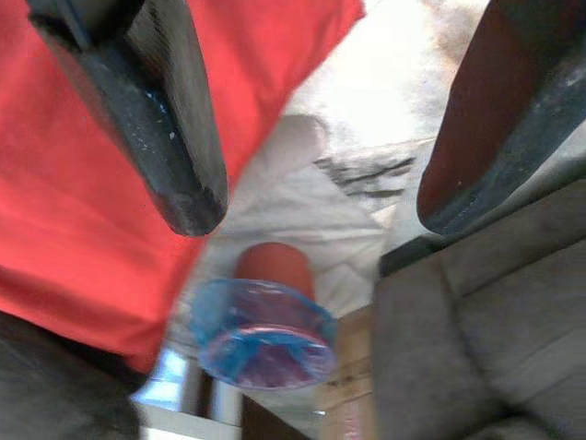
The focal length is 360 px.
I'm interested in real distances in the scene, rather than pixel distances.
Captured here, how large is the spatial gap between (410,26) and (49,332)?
635 millimetres

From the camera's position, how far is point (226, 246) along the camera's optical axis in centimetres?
90.0

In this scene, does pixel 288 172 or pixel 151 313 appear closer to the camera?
pixel 151 313

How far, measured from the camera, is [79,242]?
1.035 ft

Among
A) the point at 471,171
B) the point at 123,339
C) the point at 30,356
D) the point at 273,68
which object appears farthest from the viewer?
the point at 273,68

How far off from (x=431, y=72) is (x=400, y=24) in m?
0.103

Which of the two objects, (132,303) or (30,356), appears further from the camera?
(132,303)

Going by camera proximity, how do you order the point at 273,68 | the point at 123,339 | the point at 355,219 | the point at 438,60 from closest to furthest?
the point at 123,339
the point at 273,68
the point at 438,60
the point at 355,219

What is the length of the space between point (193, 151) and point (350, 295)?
40.25 inches

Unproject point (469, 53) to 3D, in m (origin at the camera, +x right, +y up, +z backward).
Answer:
(0.038, 0.036, -0.077)

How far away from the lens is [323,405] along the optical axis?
3.267 ft

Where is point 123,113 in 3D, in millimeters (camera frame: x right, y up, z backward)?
(-25, 16, -53)

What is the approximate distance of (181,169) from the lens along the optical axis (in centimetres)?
6.5

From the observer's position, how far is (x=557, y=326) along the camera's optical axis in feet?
1.776

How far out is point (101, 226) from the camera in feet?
1.071

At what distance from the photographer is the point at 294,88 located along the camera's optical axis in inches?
19.41

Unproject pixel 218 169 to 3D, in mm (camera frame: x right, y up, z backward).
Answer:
(-18, 12, -87)

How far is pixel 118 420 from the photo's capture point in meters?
0.322

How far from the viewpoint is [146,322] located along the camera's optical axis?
370 millimetres

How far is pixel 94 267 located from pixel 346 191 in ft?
1.867

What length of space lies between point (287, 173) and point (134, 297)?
0.459m

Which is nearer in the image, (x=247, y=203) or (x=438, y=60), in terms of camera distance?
(x=438, y=60)

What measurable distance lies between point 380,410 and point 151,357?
0.522 m
